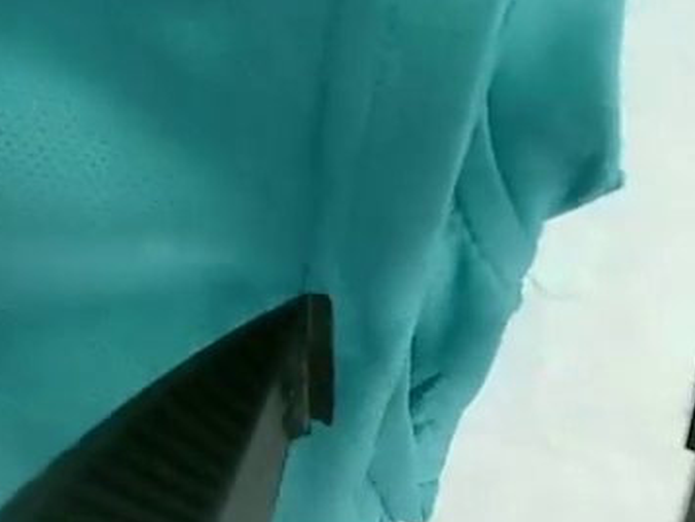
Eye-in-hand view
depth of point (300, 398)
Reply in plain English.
The depth of point (300, 398) is 122 millimetres.
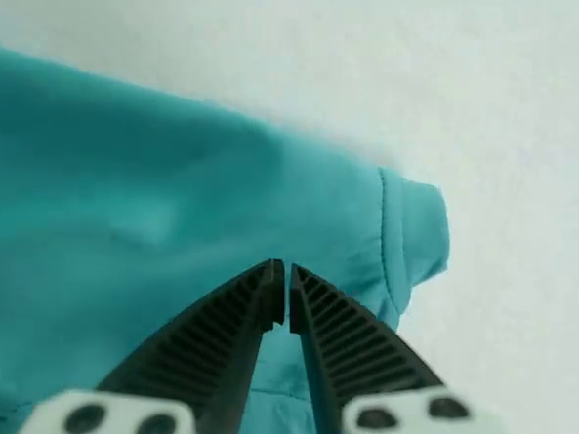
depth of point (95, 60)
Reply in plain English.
The depth of point (95, 60) is 188 millimetres.
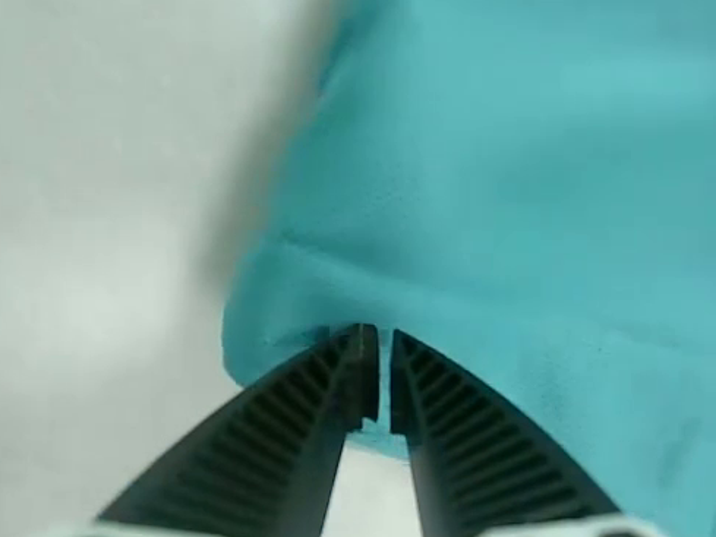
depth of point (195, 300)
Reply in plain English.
The depth of point (195, 300) is 159 millimetres.
